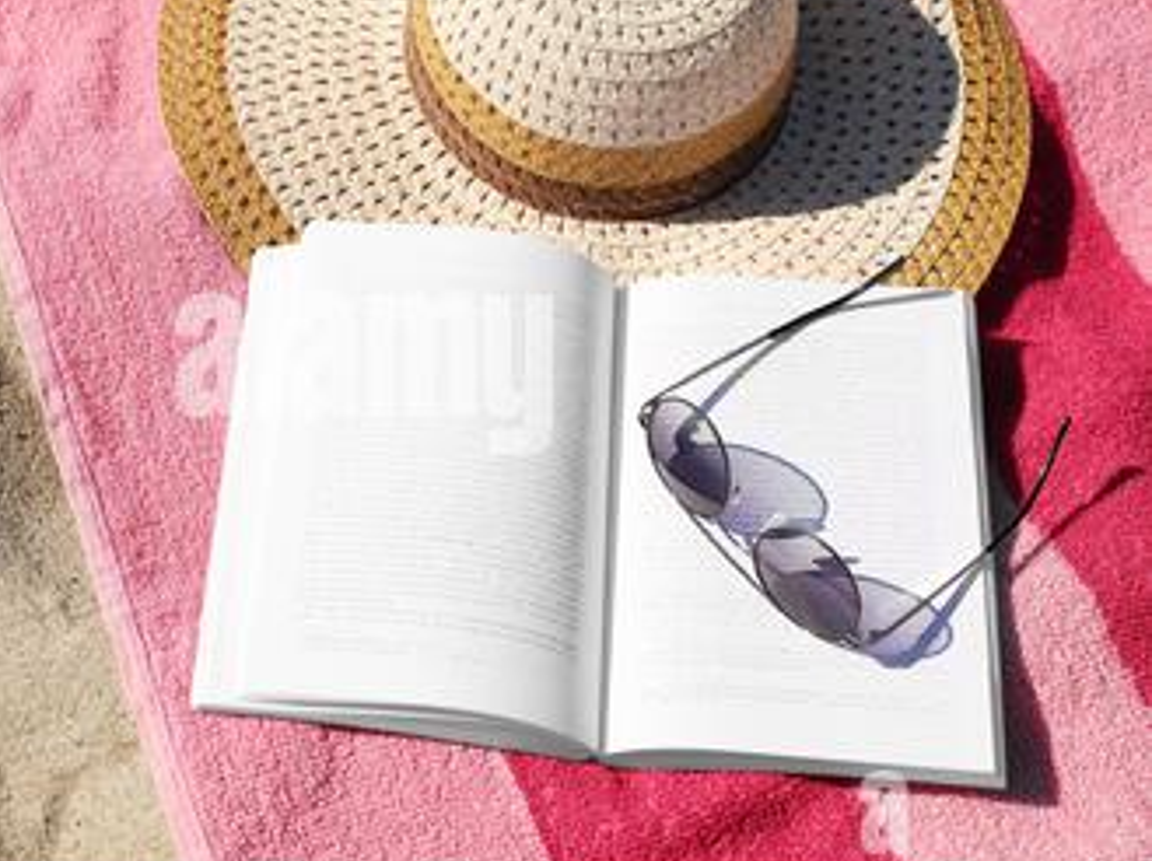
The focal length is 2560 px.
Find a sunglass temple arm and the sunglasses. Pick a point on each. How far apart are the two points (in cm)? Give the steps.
Sunglass temple arm: pixel (782, 330), depth: about 102.6 cm
Sunglasses: pixel (793, 547), depth: about 99.7 cm
Offset in the image plane: about 8.5 cm
Depth offset = 102.6 - 99.7 = 2.9 cm
Straight-line distance = sqrt(offset in the image plane^2 + depth offset^2) = sqrt(8.5^2 + 2.9^2) = 9.0 cm
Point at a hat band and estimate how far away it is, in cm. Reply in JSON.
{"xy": [579, 162], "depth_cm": 101.6}
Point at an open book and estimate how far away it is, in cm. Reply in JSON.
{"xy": [565, 526], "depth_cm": 98.9}
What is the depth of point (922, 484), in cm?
101.9
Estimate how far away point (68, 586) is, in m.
1.08
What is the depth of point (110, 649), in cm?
106.8
